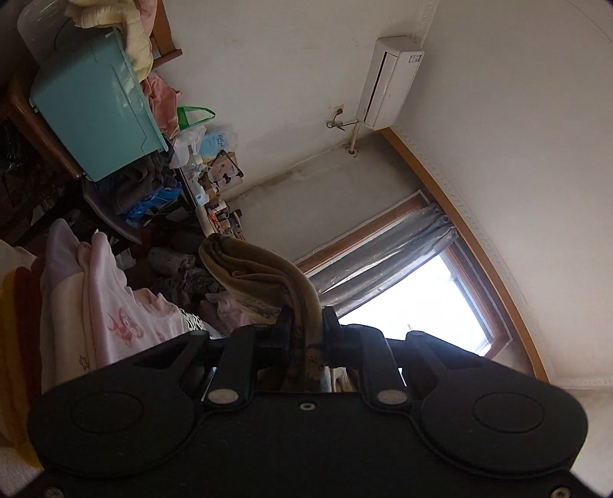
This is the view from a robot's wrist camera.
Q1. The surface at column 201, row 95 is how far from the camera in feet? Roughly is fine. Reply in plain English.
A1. The estimated depth of the surface at column 201, row 95 from the camera is 4 feet.

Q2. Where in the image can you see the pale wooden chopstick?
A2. This image doesn't seem to have a pale wooden chopstick in it.

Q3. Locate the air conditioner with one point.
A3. column 387, row 79

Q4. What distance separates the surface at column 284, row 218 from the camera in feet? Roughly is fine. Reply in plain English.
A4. The surface at column 284, row 218 sits 7 feet from the camera.

